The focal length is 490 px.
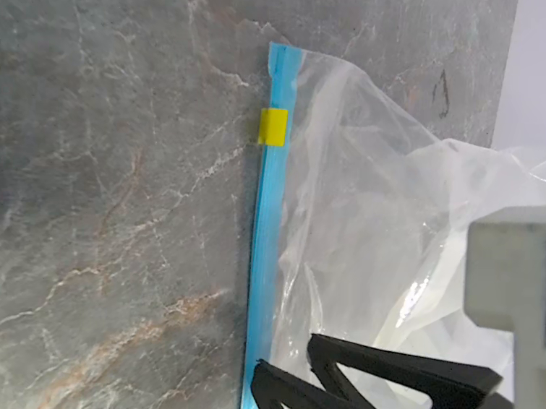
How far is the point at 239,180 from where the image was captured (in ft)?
0.67

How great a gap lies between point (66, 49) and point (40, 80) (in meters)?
0.01

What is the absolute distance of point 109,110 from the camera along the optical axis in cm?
14.3

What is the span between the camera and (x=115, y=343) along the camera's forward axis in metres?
0.15

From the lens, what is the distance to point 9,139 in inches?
4.57

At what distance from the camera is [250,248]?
217 mm

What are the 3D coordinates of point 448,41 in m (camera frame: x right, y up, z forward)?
(0.127, 0.112, 0.420)

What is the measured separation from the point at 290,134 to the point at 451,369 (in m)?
0.11

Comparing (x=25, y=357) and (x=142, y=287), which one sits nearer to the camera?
(x=25, y=357)

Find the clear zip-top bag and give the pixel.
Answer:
[369,203]

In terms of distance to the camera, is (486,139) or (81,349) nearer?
(81,349)

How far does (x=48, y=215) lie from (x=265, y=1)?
0.403ft

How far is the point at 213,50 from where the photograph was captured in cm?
18.1

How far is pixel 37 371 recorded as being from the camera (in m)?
0.13

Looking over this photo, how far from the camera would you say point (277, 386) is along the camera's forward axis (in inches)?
7.83

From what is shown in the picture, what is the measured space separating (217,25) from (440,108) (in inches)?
11.40

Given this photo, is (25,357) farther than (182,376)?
No

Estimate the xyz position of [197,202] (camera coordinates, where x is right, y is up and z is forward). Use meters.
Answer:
(-0.029, 0.000, 0.182)
